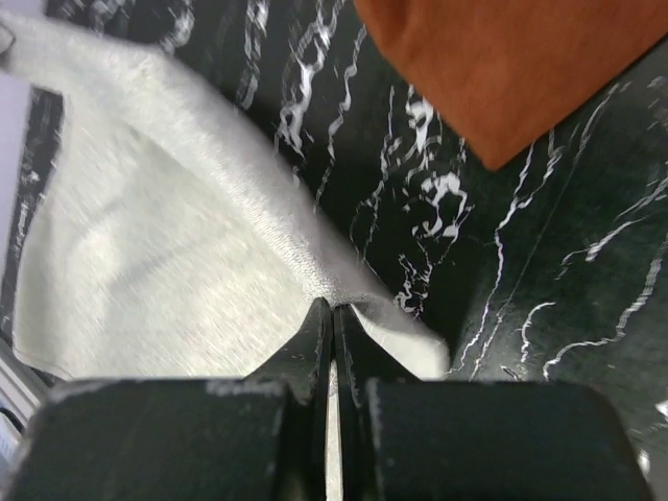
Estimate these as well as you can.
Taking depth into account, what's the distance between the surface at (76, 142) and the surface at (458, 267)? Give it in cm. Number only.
42.9

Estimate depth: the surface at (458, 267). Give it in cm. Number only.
26.0

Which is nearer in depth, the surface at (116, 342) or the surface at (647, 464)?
surface at (647, 464)

